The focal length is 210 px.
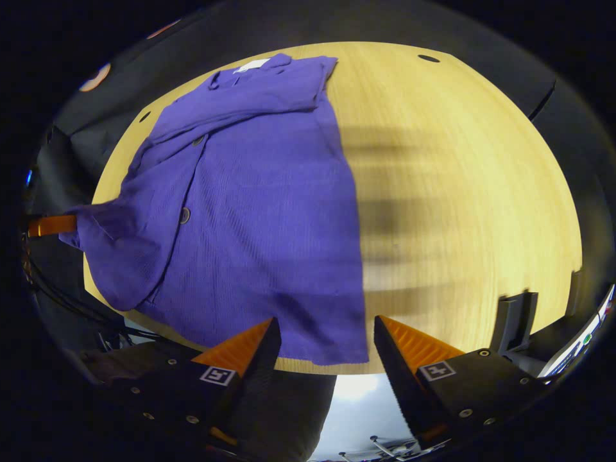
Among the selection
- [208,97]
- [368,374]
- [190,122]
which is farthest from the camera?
[208,97]

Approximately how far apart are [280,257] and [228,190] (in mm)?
97

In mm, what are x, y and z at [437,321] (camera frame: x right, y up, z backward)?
(113, -90, -138)

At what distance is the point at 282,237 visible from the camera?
0.17 meters

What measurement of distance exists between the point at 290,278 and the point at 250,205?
0.281ft

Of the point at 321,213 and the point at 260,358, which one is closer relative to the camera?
the point at 260,358

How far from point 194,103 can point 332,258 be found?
0.40 m

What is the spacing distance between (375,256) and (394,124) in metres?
0.17

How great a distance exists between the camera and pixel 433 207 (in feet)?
0.54

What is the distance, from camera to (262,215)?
18.3 centimetres

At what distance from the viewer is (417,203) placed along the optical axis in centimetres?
16.8

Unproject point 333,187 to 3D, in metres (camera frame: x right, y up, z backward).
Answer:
(0.023, 0.044, -0.180)

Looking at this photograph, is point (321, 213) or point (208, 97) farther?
point (208, 97)

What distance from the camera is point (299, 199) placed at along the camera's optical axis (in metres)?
0.18

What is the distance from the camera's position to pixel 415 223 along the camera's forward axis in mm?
164

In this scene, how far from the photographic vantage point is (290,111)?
0.705 ft

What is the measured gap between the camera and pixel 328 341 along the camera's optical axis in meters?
0.15

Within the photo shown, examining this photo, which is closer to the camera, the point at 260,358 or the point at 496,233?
the point at 260,358

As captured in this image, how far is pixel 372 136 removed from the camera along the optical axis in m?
0.20

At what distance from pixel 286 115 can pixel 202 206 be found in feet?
0.52

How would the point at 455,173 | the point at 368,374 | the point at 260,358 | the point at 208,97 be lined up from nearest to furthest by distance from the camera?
the point at 260,358 < the point at 368,374 < the point at 455,173 < the point at 208,97

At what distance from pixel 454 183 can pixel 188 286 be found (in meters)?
0.30

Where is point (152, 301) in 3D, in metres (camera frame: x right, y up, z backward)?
(-0.193, -0.094, -0.183)
